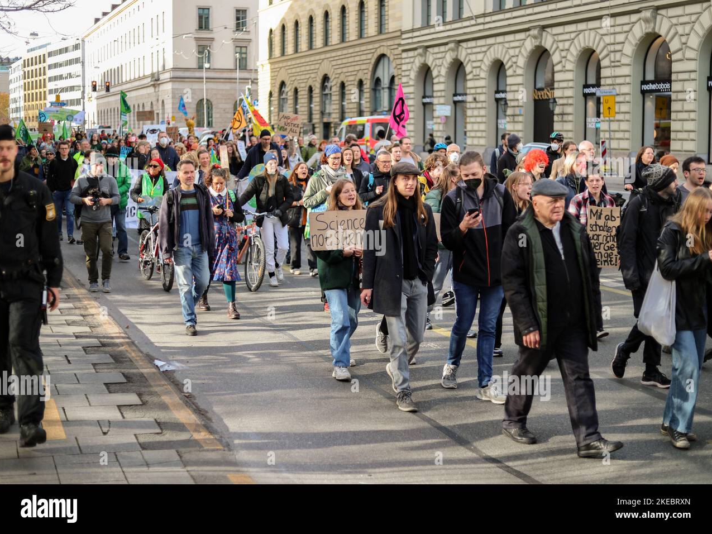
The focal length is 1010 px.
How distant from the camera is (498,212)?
8344mm

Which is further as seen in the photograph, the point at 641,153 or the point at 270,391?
the point at 641,153

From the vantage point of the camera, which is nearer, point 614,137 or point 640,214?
point 640,214

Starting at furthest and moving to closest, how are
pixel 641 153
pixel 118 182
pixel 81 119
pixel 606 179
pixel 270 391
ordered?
pixel 81 119 → pixel 606 179 → pixel 118 182 → pixel 641 153 → pixel 270 391

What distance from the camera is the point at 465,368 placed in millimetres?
9391

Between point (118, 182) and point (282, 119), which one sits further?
point (282, 119)

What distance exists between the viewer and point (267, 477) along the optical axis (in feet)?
20.1

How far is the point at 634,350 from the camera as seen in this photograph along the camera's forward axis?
8.83m

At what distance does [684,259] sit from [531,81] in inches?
1404

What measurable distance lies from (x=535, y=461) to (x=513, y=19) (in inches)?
1479

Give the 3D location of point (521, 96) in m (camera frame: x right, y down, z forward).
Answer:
(6.72, -6.89, 41.06)

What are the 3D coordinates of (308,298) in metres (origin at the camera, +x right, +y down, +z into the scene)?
(-0.64, 0.42, 13.57)

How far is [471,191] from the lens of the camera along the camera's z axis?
823 centimetres

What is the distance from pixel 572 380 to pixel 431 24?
44.7m

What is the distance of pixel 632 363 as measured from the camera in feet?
31.3

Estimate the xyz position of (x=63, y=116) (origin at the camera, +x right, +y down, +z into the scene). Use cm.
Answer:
(-1779, -915, 6162)

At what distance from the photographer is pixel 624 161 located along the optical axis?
115 ft

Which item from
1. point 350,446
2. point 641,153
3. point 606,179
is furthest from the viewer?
point 606,179

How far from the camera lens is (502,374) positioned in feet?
29.6

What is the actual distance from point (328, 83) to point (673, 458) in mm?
58180

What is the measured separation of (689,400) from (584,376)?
784 millimetres

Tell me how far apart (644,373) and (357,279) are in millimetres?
2615

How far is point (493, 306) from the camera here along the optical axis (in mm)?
8282
